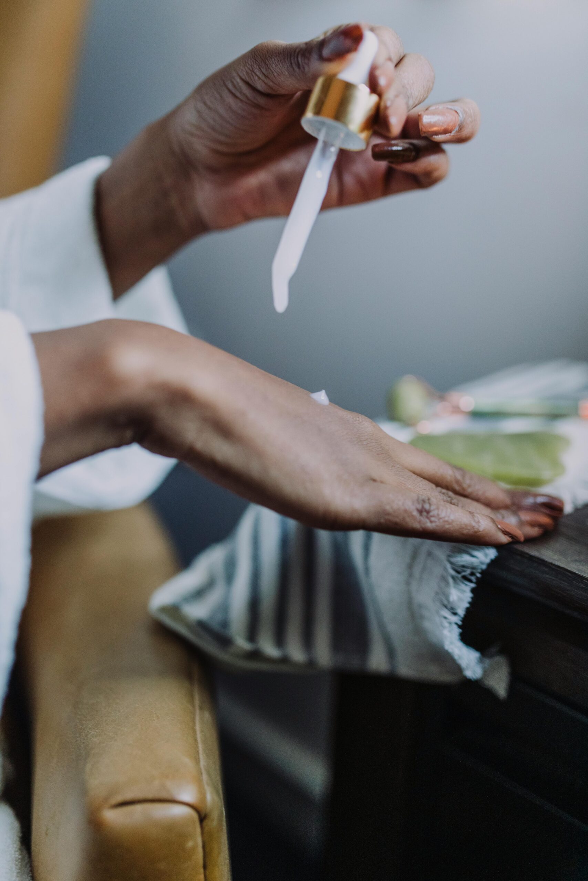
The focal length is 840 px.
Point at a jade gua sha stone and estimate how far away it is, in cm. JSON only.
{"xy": [501, 455], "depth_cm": 40.4}
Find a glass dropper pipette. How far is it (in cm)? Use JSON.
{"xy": [317, 179], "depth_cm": 31.3}
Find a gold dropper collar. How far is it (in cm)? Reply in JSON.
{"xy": [341, 112], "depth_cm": 28.4}
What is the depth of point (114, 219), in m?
0.463
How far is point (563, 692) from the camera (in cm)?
34.0
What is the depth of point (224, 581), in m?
0.417
